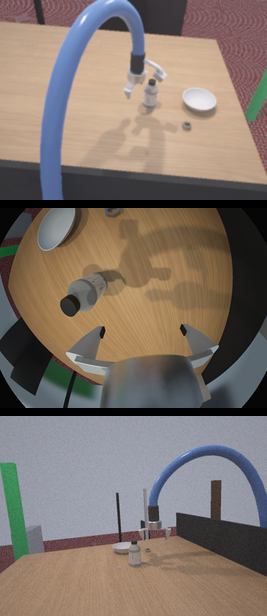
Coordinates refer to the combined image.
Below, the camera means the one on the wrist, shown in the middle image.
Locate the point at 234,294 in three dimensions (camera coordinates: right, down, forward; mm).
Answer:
(413, -53, 202)

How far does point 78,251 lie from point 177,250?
242 mm

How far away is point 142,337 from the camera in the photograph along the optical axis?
12.02 inches

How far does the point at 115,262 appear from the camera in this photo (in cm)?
18.9

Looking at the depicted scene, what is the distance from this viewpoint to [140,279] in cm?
21.1

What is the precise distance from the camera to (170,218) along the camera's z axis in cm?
13.0

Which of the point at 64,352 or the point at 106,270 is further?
the point at 64,352

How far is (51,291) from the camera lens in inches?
8.44

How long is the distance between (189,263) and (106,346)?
0.398m

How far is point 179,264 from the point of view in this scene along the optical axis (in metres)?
0.190

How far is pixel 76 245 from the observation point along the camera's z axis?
0.522 feet

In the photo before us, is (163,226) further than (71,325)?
No

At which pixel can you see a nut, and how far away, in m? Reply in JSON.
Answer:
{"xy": [113, 214], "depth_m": 0.117}

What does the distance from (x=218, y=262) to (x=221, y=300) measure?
0.154 m

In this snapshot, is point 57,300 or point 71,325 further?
point 71,325

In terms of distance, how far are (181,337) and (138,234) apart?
14.42 inches

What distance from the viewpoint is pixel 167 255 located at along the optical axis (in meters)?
0.180

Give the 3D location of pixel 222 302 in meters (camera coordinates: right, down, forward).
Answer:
(0.354, -0.023, 0.240)

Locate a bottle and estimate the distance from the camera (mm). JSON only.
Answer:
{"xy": [83, 294], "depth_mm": 122}
